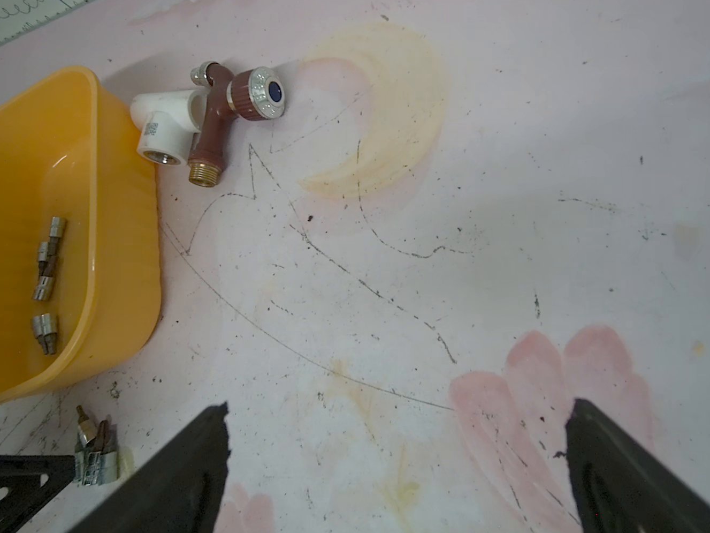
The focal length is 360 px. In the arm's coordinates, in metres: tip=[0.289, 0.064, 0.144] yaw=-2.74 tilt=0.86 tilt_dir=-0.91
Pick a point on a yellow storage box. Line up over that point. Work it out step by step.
Yellow storage box: at (123, 214)
Where the gripper would land: (456, 388)
Error right in the image ≈ -0.241 m
Error up in the image ≈ 0.109 m
Image right, in the arm's axes = (cos(yaw), sin(yaw)) = (cos(-2.74), sin(-2.74)) = (-0.920, -0.391)
Image up, in the arm's axes = (-sin(yaw), cos(yaw)) = (0.391, -0.920)
Move = error right × image right + error up × image up = -0.241 × (-0.920, -0.391) + 0.109 × (0.391, -0.920) = (0.264, -0.006) m
Target = tip + move = (0.289, 0.064) + (0.264, -0.006) = (0.553, 0.058) m
Length of the move = √(0.264² + (-0.006)²) = 0.264 m
Lined up to begin with (within 0.02 m)? 0.264 ≥ 0.02, so no
